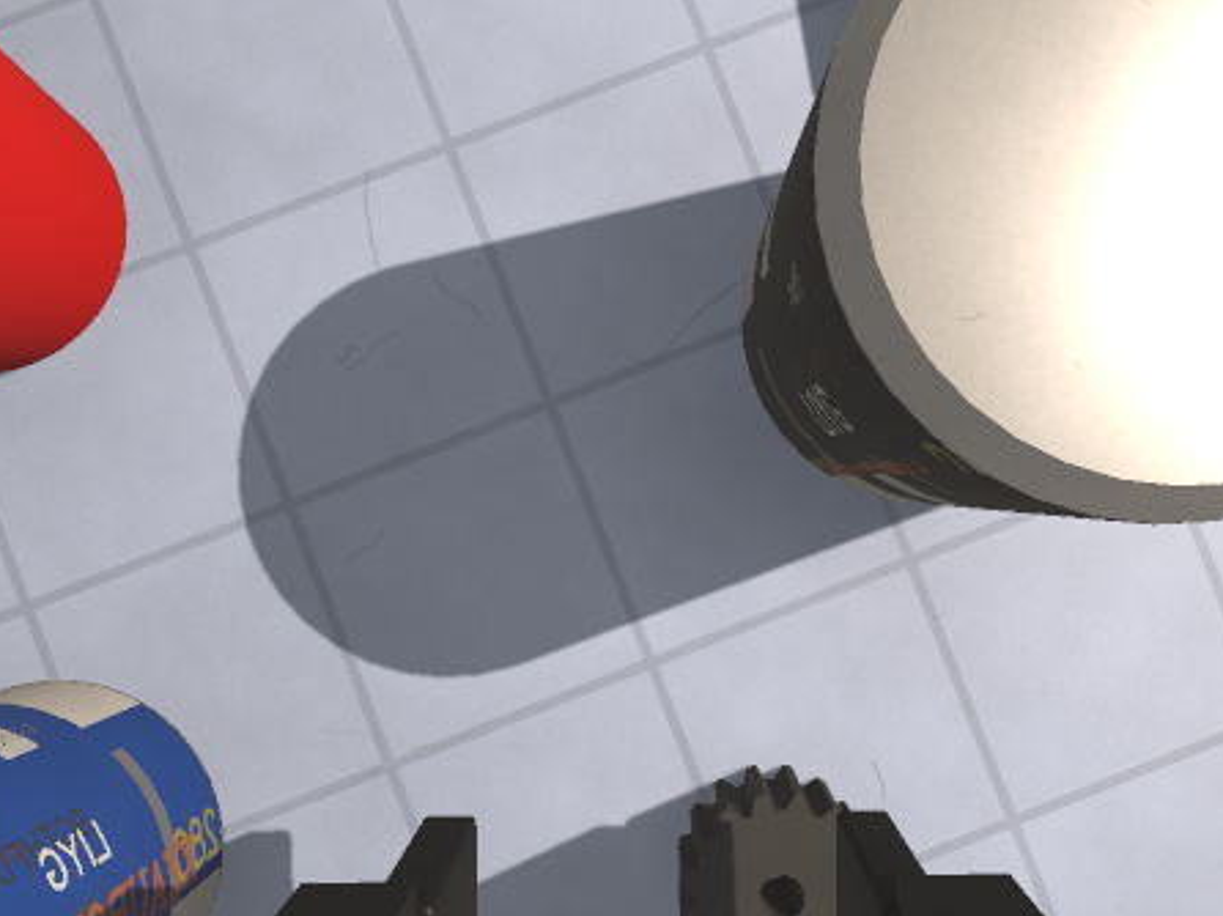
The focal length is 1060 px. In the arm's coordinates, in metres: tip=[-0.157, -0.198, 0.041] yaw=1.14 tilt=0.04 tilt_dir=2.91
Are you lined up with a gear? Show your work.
Gear: at (736, 870)
Going straight down, the gripper lands at: (658, 801)
Error right in the picture ≈ 0.014 m
Error up in the picture ≈ -0.007 m
Picture right, in the arm's axes = (cos(yaw), sin(yaw)) = (cos(1.14), sin(1.14)) = (0.418, 0.909)
Picture up, in the arm's axes = (-sin(yaw), cos(yaw)) = (-0.909, 0.418)
Move = error right · picture right + error up · picture up = 0.014 · (0.418, 0.909) + (-0.007) · (-0.909, 0.418) = (0.012, 0.010) m
New position = tip + move = (-0.157, -0.198) + (0.012, 0.010) = (-0.145, -0.188) m
Distance to move = √(0.012² + 0.010²) = 0.016 m
Lined up (within 0.02 m)? 0.016 < 0.02, so yes
